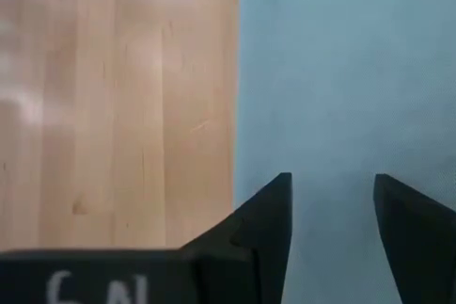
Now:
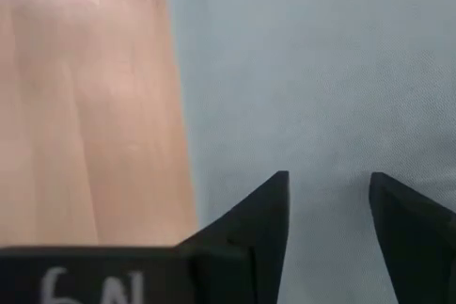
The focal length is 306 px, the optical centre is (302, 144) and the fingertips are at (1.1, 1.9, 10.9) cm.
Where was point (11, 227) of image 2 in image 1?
[88, 197]
